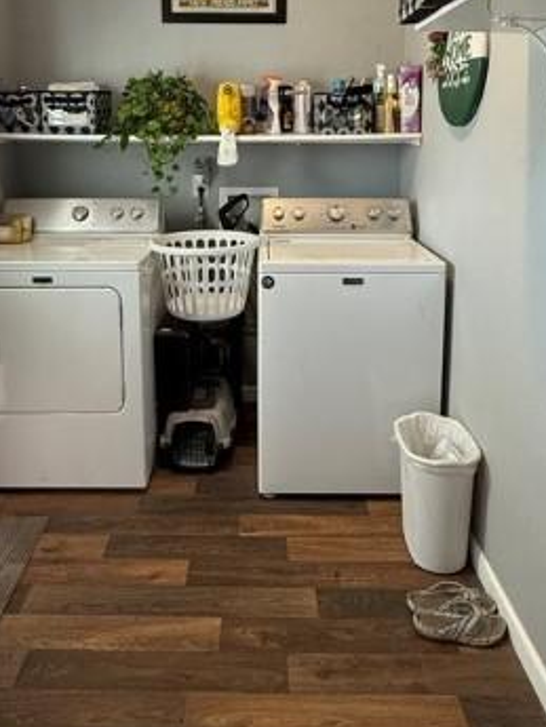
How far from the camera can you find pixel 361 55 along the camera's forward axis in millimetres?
2918

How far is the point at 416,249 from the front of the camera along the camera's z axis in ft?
8.62

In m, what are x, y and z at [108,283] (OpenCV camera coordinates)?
(-0.60, -0.31, 2.39)

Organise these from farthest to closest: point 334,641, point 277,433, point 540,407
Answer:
point 277,433 > point 334,641 > point 540,407

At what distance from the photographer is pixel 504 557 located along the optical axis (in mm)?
2021

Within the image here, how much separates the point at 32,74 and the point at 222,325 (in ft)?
4.90

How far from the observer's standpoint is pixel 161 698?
1.82m

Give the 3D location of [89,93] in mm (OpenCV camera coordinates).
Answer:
(-795, -1167, 2666)

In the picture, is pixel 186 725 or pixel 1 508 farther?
pixel 1 508

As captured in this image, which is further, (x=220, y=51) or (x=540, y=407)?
(x=220, y=51)

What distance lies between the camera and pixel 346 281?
233 centimetres

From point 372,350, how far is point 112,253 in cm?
105

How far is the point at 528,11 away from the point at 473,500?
4.80 ft

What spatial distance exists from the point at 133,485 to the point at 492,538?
128 cm

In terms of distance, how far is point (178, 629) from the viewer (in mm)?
2033

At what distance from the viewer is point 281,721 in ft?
5.80

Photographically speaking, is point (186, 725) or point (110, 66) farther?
point (110, 66)

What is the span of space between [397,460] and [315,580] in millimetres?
584

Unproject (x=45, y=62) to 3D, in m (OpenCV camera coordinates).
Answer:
(-1.08, -1.42, 2.87)

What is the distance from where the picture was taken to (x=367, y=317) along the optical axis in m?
2.38

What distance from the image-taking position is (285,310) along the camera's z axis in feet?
7.72

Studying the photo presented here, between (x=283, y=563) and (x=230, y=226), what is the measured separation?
1.50 meters

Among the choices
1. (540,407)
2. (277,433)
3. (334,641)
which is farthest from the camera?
(277,433)
